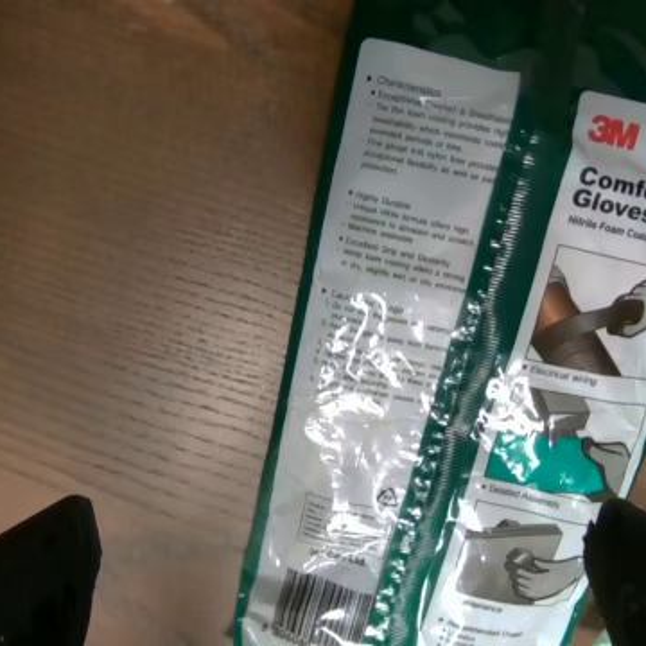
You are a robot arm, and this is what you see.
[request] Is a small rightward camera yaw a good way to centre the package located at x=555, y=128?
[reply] Yes
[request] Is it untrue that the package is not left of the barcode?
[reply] No
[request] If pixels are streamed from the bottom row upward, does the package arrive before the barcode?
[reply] No
